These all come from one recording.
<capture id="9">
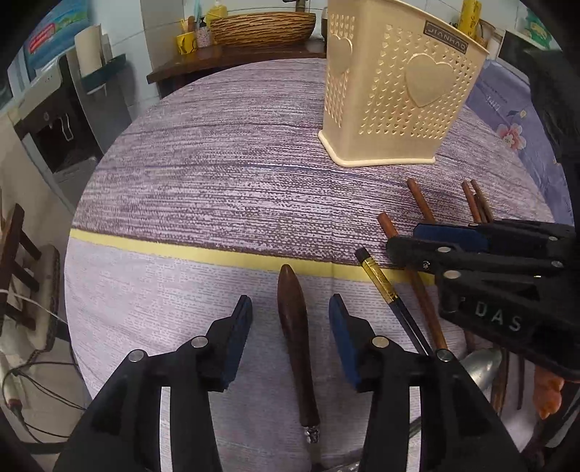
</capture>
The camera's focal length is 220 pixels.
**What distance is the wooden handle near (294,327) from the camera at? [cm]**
The depth of the wooden handle near (294,327) is 11.2cm.

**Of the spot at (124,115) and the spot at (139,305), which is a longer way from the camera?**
Of the two, the spot at (124,115) and the spot at (139,305), the farther is the spot at (124,115).

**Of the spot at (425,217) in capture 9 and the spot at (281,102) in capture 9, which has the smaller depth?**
Of the spot at (425,217) in capture 9 and the spot at (281,102) in capture 9, nearest the camera position is the spot at (425,217) in capture 9.

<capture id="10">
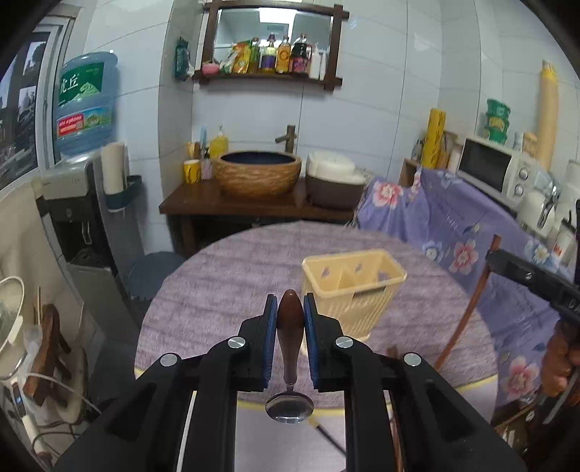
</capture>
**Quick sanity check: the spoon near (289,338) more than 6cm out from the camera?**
Yes

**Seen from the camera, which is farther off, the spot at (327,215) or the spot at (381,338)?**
When the spot at (327,215) and the spot at (381,338) are compared by camera distance, the farther is the spot at (327,215).

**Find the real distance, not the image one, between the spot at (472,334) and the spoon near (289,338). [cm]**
The spot at (472,334) and the spoon near (289,338) sit about 51.2cm from each other.

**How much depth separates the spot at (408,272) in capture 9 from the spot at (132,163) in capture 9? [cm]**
The range offset of the spot at (132,163) in capture 9 beyond the spot at (408,272) in capture 9 is 5.7cm.

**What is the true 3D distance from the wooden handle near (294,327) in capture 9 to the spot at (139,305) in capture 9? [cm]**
From the wooden handle near (294,327) in capture 9 to the spot at (139,305) in capture 9 it is 10.5cm.

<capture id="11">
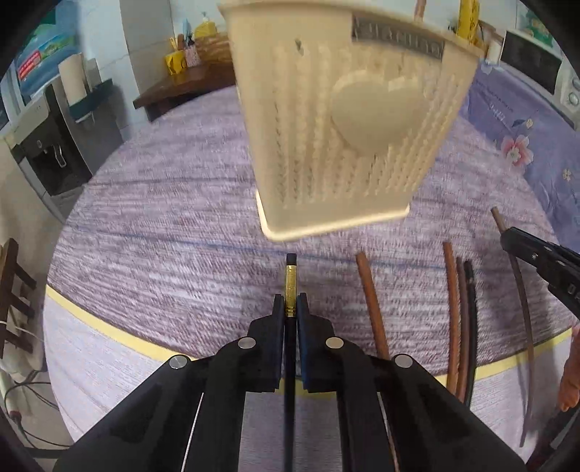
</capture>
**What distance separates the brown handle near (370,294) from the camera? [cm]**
Along the camera's viewing axis, the brown handle near (370,294) is 14.0cm out.

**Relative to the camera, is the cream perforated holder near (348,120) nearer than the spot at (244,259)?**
Yes

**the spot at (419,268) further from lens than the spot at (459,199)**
No

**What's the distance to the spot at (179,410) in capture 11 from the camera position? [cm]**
Relative to the camera, the spot at (179,410) in capture 11 sits at a depth of 4.8cm.

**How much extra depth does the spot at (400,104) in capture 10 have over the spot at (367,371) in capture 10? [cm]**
Relative to the spot at (367,371) in capture 10, the spot at (400,104) in capture 10 is further back by 96.0cm.

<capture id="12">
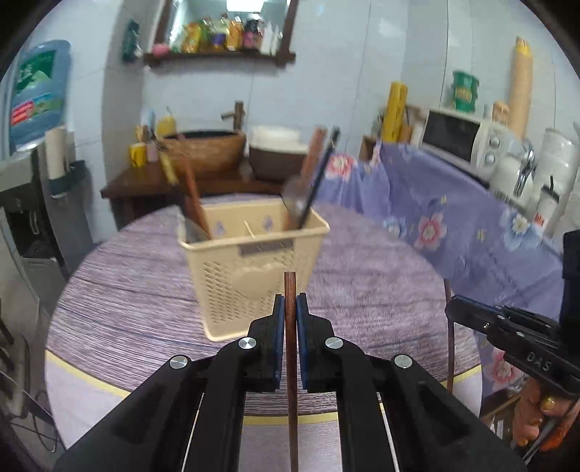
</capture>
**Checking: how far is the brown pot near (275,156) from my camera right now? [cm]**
The brown pot near (275,156) lies at roughly 69.0cm from the camera.

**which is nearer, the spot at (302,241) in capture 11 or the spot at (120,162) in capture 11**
Of the spot at (302,241) in capture 11 and the spot at (120,162) in capture 11, the lower depth value goes to the spot at (302,241) in capture 11.

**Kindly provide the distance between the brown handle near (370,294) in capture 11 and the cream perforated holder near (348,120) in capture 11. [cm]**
Measured point to point, the brown handle near (370,294) in capture 11 and the cream perforated holder near (348,120) in capture 11 are 10.7cm apart.

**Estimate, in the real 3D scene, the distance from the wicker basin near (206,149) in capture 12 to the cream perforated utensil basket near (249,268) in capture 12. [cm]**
The distance separating the wicker basin near (206,149) in capture 12 and the cream perforated utensil basket near (249,268) in capture 12 is roughly 63.5cm.

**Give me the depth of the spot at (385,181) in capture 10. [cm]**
The spot at (385,181) in capture 10 sits 88.9cm from the camera.

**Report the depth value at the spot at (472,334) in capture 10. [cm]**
Looking through the camera, the spot at (472,334) in capture 10 is about 35.4cm away.

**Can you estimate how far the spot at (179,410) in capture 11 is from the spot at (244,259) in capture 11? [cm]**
Taking depth into account, the spot at (244,259) in capture 11 and the spot at (179,410) in capture 11 are 11.9cm apart.

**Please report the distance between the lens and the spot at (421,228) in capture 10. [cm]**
The spot at (421,228) in capture 10 appears at a camera distance of 92.3cm.

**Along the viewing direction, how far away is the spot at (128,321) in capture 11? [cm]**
Along the camera's viewing axis, the spot at (128,321) in capture 11 is 13.0cm out.

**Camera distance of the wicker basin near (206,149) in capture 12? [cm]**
By my estimate, the wicker basin near (206,149) in capture 12 is 67.5cm from the camera.

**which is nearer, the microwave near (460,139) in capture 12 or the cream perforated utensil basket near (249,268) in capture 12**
Weighing the microwave near (460,139) in capture 12 against the cream perforated utensil basket near (249,268) in capture 12 for camera distance, the nearer is the cream perforated utensil basket.

